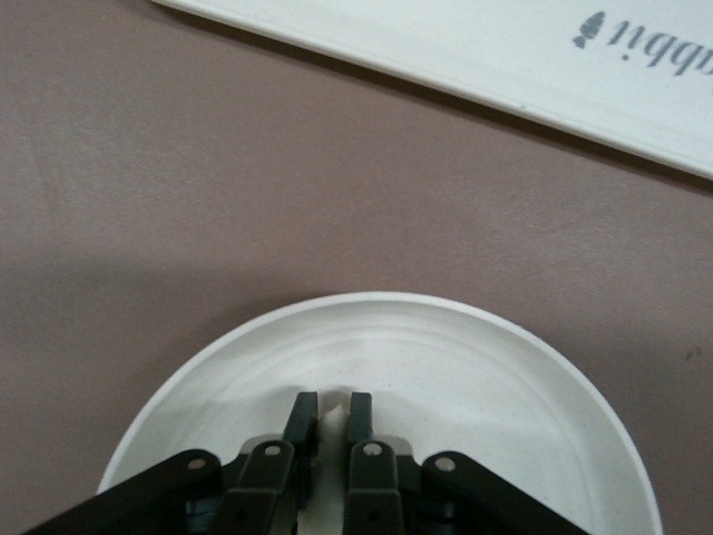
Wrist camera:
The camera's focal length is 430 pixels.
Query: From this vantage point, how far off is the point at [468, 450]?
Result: about 16.3 centimeters
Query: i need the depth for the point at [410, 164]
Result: about 16.7 centimeters
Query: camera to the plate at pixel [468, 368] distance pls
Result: about 16.0 centimeters
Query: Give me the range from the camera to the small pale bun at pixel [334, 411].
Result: about 15.0 centimeters
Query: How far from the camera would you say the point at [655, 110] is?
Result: about 16.8 centimeters
